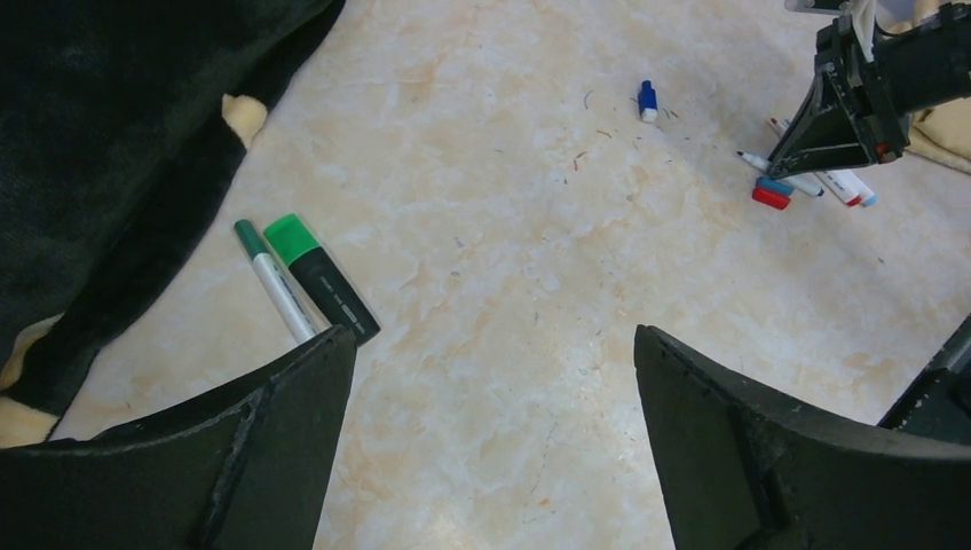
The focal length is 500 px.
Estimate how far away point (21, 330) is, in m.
0.264
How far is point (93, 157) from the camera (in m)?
0.261
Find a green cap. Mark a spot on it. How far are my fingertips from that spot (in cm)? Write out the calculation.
Where the fingertips would meet: pixel (493, 339), depth: about 14.9 cm
Green cap: pixel (287, 235), depth: about 34.2 cm
Ahead = object depth - fingertip depth = 34.2 - 14.9 = 19.3 cm
Right of the fingertips: about -14.3 cm
Down from the fingertips: about -4.7 cm
Straight-line distance = sqrt(ahead^2 + right^2 + down^2) = sqrt(19.3^2 + (-14.3)^2 + (-4.7)^2) = 24.5 cm
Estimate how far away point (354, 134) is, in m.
0.395
